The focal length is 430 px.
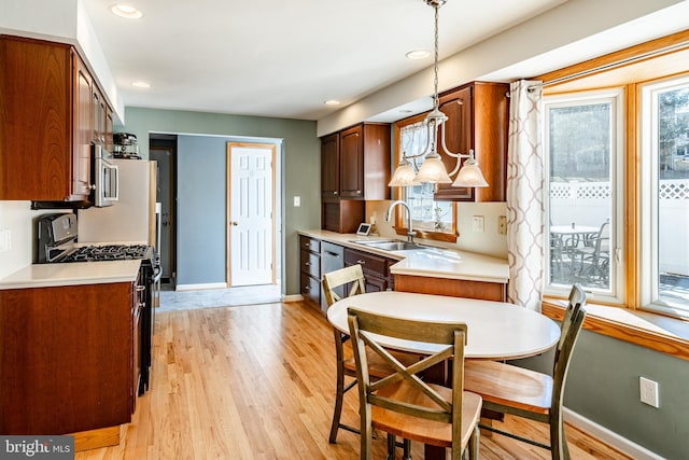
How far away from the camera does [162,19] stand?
8.13 ft

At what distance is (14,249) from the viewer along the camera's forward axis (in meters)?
2.39

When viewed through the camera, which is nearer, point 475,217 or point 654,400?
point 654,400

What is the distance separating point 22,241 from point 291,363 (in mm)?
1983

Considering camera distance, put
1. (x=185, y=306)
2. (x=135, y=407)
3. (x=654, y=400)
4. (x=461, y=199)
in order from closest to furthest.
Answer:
1. (x=654, y=400)
2. (x=135, y=407)
3. (x=461, y=199)
4. (x=185, y=306)

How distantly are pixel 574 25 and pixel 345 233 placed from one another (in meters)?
3.37

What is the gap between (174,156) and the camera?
6.24 meters

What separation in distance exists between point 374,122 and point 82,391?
3428 millimetres

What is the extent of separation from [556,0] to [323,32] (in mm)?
1282

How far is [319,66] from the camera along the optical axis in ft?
10.8

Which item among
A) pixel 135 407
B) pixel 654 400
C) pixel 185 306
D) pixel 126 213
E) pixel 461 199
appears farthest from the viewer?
pixel 185 306

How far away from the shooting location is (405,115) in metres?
4.16

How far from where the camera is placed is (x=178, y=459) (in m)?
2.14

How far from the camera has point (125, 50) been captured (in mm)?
2961

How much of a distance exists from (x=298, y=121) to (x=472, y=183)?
3662 mm

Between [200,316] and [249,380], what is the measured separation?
200 cm

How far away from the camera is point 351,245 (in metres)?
4.09

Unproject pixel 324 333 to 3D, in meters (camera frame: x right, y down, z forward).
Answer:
(-0.19, 1.01, 4.20)

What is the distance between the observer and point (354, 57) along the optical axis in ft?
10.1

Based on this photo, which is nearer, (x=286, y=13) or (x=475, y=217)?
(x=286, y=13)

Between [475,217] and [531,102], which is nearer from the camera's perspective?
[531,102]

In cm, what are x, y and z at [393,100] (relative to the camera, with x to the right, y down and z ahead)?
(43, -113, 378)

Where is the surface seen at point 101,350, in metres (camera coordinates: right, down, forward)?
(-1.26, 0.63, 2.24)
